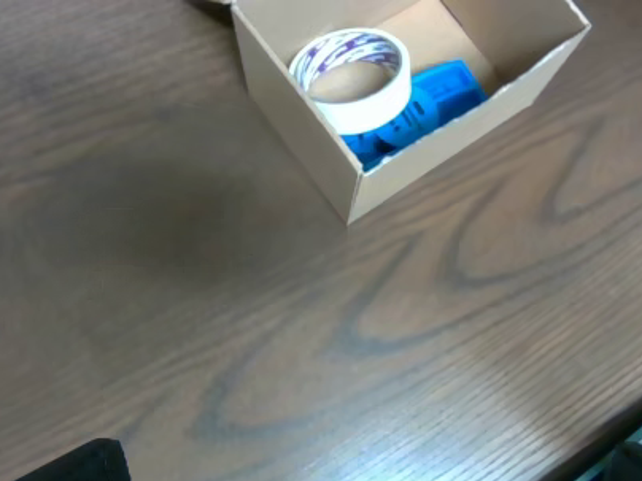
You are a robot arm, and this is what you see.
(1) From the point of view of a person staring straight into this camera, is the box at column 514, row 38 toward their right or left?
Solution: Left.
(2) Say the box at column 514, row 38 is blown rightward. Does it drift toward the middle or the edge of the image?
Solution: The edge.
